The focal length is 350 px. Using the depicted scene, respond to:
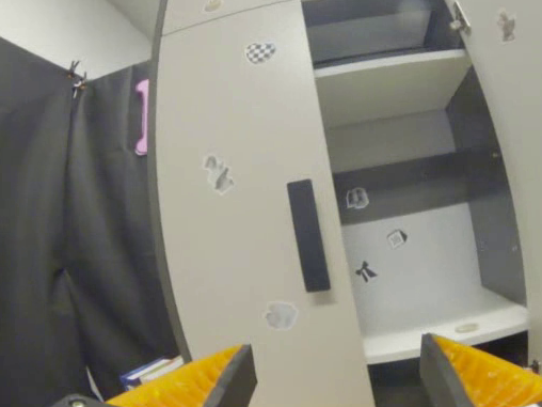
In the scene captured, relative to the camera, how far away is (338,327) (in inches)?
16.17

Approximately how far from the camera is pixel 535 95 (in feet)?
0.848

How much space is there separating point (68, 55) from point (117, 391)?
204.4 centimetres

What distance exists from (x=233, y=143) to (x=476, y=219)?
501mm

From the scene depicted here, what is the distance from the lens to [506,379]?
85mm

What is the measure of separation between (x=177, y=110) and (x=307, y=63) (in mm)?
221

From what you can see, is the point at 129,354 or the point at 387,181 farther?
the point at 129,354

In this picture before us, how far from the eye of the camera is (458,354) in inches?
4.53

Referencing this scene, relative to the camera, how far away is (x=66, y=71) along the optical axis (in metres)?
1.271

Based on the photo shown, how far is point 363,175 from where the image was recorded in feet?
2.326

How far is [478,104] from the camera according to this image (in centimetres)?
45.8

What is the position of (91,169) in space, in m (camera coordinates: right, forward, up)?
(-0.719, 1.214, 0.135)

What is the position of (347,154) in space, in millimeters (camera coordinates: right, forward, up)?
(166, 722, 122)

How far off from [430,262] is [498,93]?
44.5cm

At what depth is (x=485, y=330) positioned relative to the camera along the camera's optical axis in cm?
39.0

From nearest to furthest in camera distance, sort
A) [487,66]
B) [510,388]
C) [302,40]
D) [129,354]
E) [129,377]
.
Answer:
[510,388] < [487,66] < [302,40] < [129,377] < [129,354]

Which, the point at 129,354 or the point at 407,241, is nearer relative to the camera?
the point at 407,241
